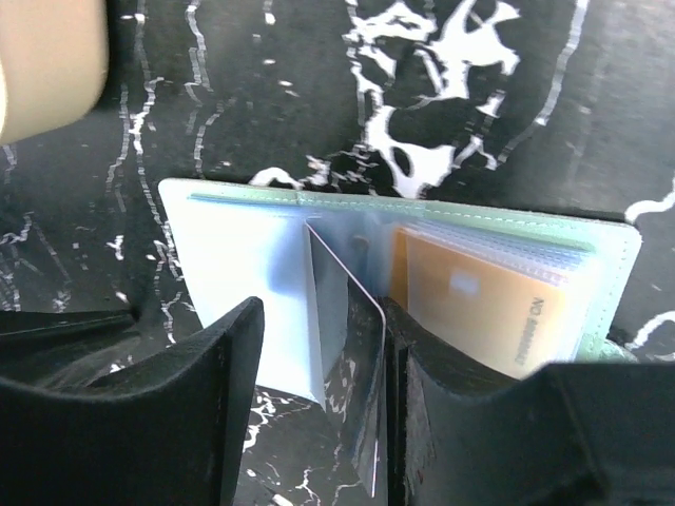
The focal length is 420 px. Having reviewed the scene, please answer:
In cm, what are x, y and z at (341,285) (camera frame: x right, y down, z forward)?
(0.1, 0.9, 13.8)

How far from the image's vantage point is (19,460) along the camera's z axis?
3.9 centimetres

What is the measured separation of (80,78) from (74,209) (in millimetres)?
85

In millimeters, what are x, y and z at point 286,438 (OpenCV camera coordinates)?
(-29, 101, 230)

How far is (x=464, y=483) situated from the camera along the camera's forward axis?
0.061 meters

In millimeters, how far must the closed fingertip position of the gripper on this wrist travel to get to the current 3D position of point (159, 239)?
83

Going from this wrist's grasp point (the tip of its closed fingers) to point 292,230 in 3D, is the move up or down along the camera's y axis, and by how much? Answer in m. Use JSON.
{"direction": "up", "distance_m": 0.026}

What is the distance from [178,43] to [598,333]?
0.163 m

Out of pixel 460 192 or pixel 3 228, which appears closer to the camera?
pixel 460 192

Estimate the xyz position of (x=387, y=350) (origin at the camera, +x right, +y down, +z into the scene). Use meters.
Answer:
(0.014, 0.026, 0.116)

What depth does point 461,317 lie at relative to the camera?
5.27 inches

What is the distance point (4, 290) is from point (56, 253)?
0.081m

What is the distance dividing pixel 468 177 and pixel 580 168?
0.094ft

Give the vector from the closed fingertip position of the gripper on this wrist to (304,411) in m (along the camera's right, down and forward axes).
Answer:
(-0.009, 0.062, 0.062)

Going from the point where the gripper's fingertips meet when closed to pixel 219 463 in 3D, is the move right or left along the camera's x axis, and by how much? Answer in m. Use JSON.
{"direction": "left", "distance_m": 0.019}

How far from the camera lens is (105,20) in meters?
0.133

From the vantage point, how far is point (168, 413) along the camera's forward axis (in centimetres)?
6.4

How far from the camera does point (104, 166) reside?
0.173 meters

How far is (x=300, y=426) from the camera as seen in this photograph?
0.721ft

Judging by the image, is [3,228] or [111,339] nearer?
[111,339]

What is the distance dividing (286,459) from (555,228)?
0.658 feet

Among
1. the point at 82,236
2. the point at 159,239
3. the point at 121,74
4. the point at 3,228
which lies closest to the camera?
the point at 121,74

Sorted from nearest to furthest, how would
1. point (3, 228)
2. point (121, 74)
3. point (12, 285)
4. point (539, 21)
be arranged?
point (539, 21) < point (121, 74) < point (3, 228) < point (12, 285)

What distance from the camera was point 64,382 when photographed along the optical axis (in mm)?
184

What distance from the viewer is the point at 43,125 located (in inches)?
5.29

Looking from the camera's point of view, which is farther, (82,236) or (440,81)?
(82,236)

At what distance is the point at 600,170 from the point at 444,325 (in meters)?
0.064
